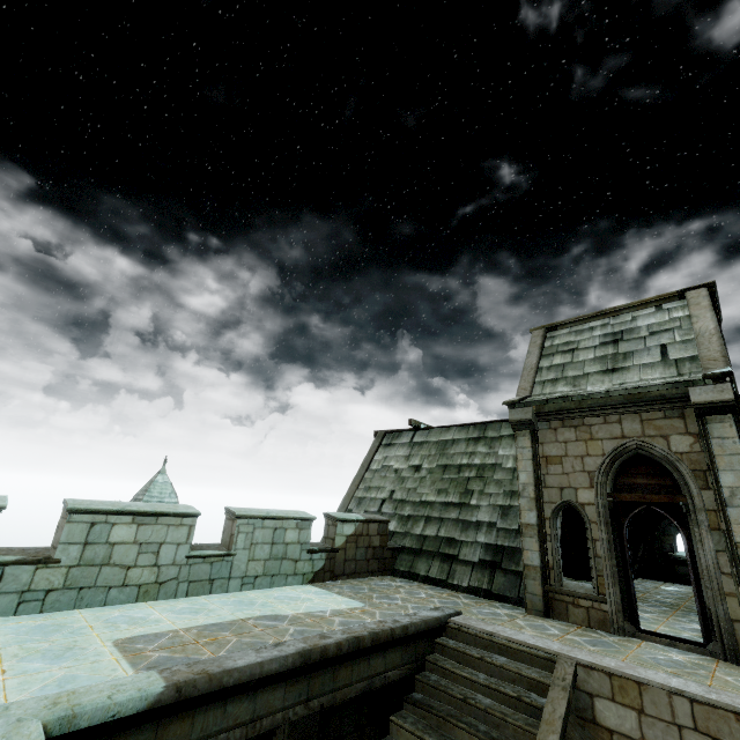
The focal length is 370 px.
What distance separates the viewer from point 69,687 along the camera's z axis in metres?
4.00

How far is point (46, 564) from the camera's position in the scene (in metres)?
6.28

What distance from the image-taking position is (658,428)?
25.9 ft

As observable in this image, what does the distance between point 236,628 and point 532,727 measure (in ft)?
15.5

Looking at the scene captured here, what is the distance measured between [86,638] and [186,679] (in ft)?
7.49

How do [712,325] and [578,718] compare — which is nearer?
[578,718]

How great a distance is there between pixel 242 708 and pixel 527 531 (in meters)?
6.94

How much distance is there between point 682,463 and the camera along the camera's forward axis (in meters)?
7.39

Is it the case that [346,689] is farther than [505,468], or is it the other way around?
[505,468]

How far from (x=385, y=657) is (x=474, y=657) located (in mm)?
1683

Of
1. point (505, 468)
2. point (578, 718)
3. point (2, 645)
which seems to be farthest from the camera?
point (505, 468)

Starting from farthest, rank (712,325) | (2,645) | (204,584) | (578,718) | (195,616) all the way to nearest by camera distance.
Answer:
(712,325)
(204,584)
(195,616)
(578,718)
(2,645)

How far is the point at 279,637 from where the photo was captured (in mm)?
5875

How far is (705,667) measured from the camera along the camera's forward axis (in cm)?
599

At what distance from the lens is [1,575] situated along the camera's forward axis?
19.4 ft

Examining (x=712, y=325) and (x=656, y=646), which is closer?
(x=656, y=646)

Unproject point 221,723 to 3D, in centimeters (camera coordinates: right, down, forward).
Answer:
(-177, 421, 441)

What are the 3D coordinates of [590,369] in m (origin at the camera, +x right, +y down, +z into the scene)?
(5.93, -0.02, 9.97)

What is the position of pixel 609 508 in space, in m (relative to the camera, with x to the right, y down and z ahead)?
(5.27, 3.03, 8.12)

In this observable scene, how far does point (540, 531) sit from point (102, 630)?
8.75 meters

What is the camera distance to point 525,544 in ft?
29.2

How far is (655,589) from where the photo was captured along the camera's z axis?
13117 millimetres

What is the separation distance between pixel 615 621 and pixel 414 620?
13.5 feet
